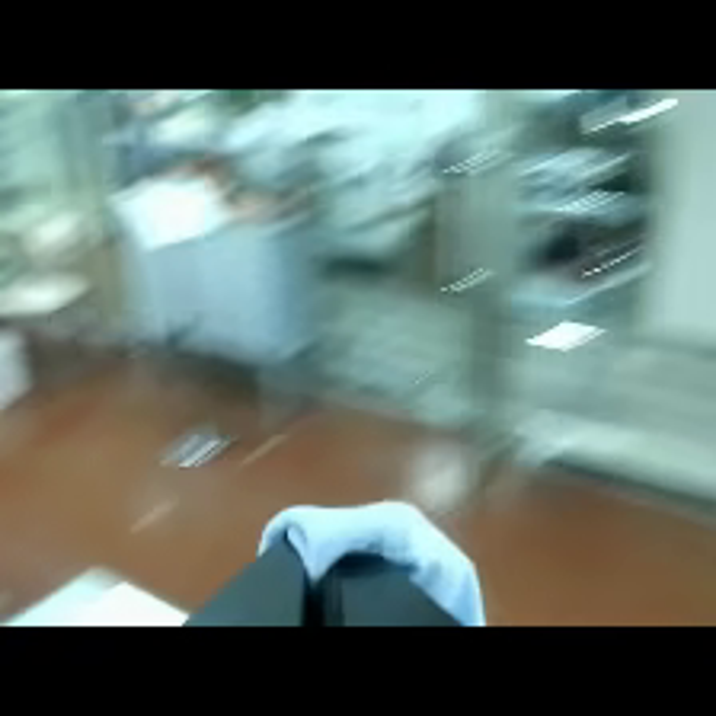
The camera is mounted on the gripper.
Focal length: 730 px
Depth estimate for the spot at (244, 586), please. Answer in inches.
Roughly 5.8 in.
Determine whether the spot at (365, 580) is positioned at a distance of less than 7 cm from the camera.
No.
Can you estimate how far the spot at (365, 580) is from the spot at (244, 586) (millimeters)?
Roughly 25 mm.
